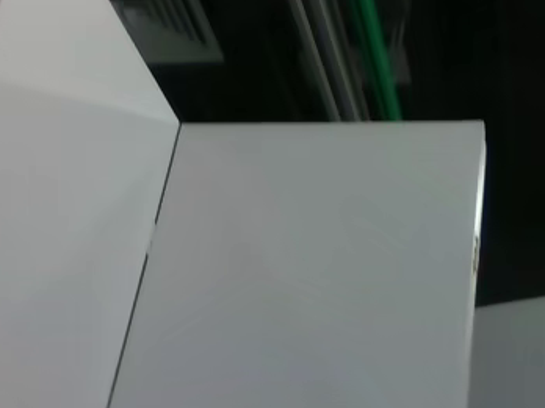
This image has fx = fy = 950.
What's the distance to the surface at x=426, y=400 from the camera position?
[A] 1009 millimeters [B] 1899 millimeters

A

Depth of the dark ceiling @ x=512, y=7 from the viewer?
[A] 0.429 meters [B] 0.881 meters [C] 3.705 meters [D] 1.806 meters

C

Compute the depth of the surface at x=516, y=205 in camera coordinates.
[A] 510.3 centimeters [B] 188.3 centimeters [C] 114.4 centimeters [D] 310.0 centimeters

A

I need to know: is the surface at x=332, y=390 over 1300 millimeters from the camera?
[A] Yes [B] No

B

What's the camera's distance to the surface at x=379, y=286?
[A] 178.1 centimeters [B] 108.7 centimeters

B

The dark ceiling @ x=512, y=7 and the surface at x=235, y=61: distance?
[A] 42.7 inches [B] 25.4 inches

A

